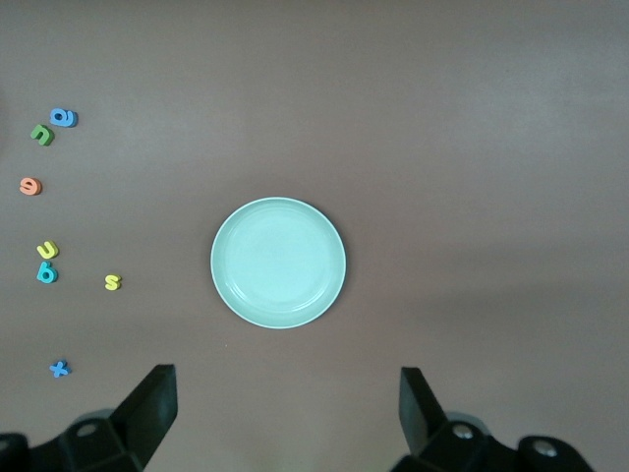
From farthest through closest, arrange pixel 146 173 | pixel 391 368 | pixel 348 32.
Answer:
pixel 391 368 → pixel 146 173 → pixel 348 32

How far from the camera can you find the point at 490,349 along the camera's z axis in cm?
59.8

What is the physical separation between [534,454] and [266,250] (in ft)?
1.642

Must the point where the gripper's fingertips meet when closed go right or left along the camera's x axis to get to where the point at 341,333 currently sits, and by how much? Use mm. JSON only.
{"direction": "right", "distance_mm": 49}

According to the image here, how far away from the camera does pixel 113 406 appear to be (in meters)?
0.633

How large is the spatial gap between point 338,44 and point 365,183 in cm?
19.7

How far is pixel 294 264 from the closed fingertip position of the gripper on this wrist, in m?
0.415

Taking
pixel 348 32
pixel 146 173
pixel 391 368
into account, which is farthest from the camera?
pixel 391 368

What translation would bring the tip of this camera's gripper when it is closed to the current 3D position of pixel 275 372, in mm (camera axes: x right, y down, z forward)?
(-56, 158, 451)

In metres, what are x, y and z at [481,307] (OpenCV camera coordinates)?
(0.254, 0.108, 0.587)

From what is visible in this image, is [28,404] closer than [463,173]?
No

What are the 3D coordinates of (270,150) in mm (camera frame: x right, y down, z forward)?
(-68, -127, 556)

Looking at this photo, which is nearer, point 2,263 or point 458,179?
point 458,179

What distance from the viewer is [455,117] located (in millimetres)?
542

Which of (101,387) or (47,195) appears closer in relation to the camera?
(47,195)

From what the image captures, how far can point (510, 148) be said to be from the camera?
1.794 ft

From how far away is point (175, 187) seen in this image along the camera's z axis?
569 mm

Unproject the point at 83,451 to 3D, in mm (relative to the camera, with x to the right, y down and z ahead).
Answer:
(-60, 55, 97)

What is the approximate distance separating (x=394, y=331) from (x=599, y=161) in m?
0.390

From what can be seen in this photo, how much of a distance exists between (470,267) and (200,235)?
1.356ft

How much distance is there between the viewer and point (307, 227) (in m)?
0.567

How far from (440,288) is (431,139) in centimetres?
22.5

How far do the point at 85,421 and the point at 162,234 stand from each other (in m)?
0.502

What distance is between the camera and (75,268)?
0.594 meters

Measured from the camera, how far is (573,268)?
1.881 feet

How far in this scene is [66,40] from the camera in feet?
1.763

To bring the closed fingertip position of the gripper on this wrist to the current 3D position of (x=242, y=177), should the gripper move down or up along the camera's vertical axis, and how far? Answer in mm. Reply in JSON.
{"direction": "up", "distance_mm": 149}
